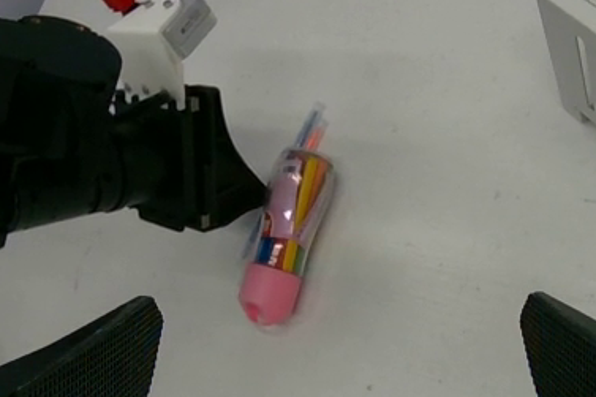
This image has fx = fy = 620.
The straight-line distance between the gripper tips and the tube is three hundred thirteen millimetres.
